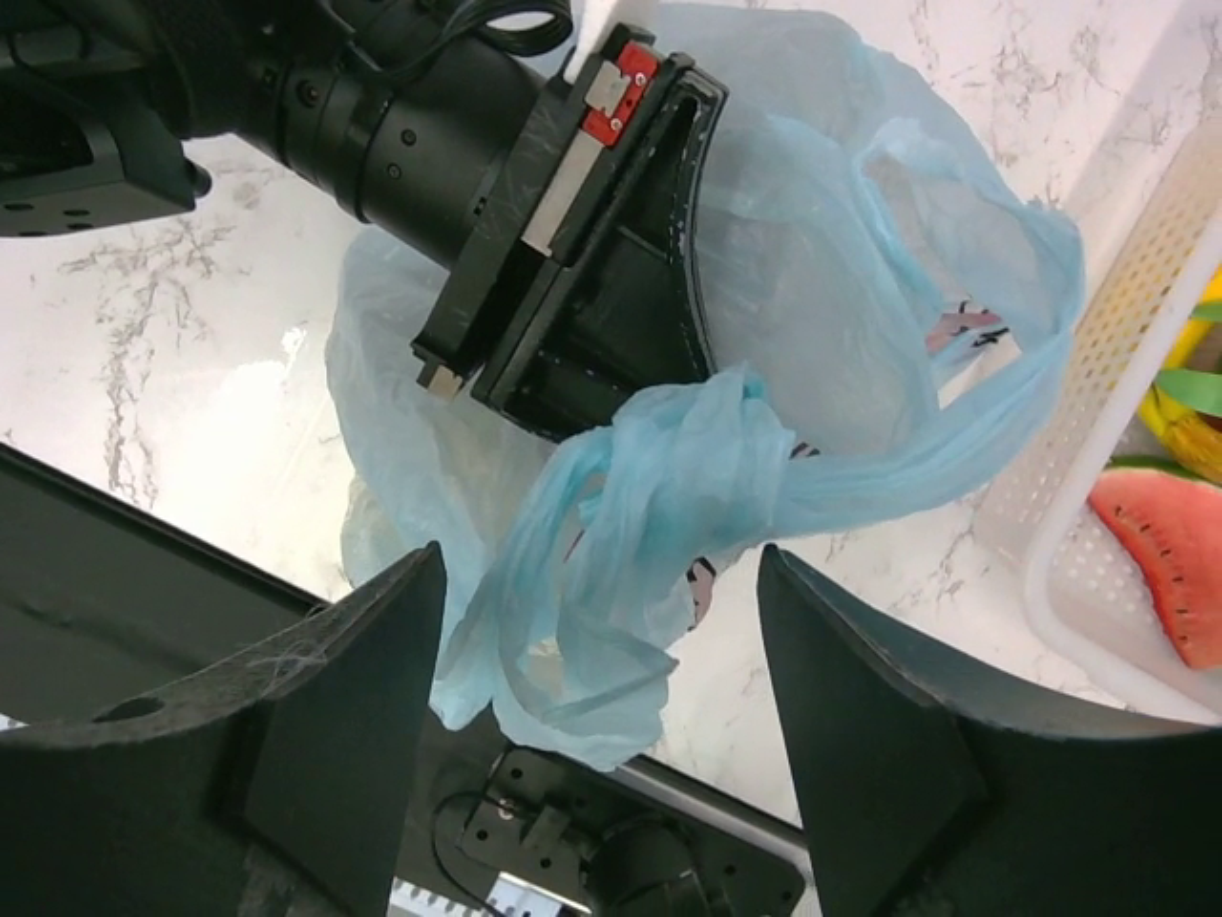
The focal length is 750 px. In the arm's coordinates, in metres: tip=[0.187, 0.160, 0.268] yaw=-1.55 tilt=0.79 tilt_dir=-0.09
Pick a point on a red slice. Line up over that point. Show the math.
Red slice: pixel (1165, 514)
Going straight down, the gripper lands at: (593, 555)
Offset right in the image ≈ 0.348 m
Offset up in the image ≈ -0.032 m (measured in the arm's xy plane; from this camera angle, the point appears above the landing spot)
Image right, in the arm's axes = (cos(yaw), sin(yaw)) = (cos(-1.55), sin(-1.55)) = (0.021, -1.000)
Image up, in the arm's axes = (-sin(yaw), cos(yaw)) = (1.000, 0.021)
Move = offset right × image right + offset up × image up = 0.348 × (0.021, -1.000) + (-0.032) × (1.000, 0.021) = (-0.025, -0.349) m
Target = tip + move = (0.187, 0.160) + (-0.025, -0.349) = (0.162, -0.189) m
Distance to move = √((-0.025)² + (-0.349)²) = 0.350 m
Lined up to begin with (within 0.02 m)? 0.350 ≥ 0.02, so no
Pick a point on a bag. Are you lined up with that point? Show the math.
Bag: pixel (867, 249)
Going straight down, the gripper lands at: (593, 555)
Offset right in the image ≈ 0.073 m
Offset up in the image ≈ 0.070 m
Image right, in the arm's axes = (cos(yaw), sin(yaw)) = (cos(-1.55), sin(-1.55)) = (0.021, -1.000)
Image up, in the arm's axes = (-sin(yaw), cos(yaw)) = (1.000, 0.021)
Move = offset right × image right + offset up × image up = 0.073 × (0.021, -1.000) + 0.070 × (1.000, 0.021) = (0.072, -0.072) m
Target = tip + move = (0.187, 0.160) + (0.072, -0.072) = (0.259, 0.088) m
Distance to move = √(0.072² + (-0.072)²) = 0.102 m
Lined up (within 0.02 m)? 0.102 ≥ 0.02, so no
